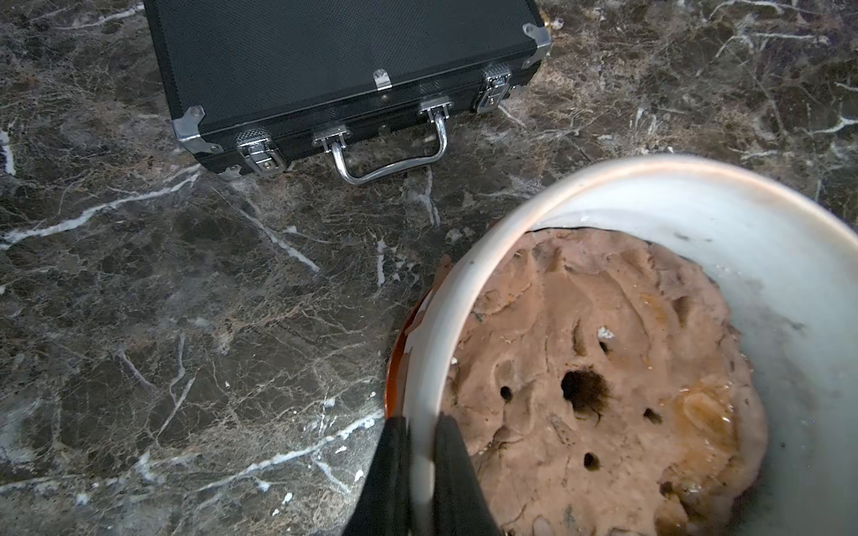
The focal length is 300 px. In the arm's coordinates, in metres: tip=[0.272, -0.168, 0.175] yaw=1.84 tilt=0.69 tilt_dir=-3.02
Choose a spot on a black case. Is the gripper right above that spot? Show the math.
Black case: pixel (343, 51)
Where the gripper would land: (421, 430)
Gap right in the picture ≈ -0.048 m
Gap up in the picture ≈ 0.222 m
Picture right, in the arm's axes = (cos(yaw), sin(yaw)) = (cos(1.84), sin(1.84)) = (-0.266, 0.964)
Picture up, in the arm's axes = (-sin(yaw), cos(yaw)) = (-0.964, -0.266)
Move = gap right × picture right + gap up × picture up = -0.048 × (-0.266, 0.964) + 0.222 × (-0.964, -0.266) = (-0.201, -0.105) m
Goal = tip + move = (0.272, -0.168) + (-0.201, -0.105) = (0.071, -0.273) m
Length of the move = √((-0.201)² + (-0.105)²) = 0.227 m
Lined up (within 0.02 m)? 0.227 ≥ 0.02, so no
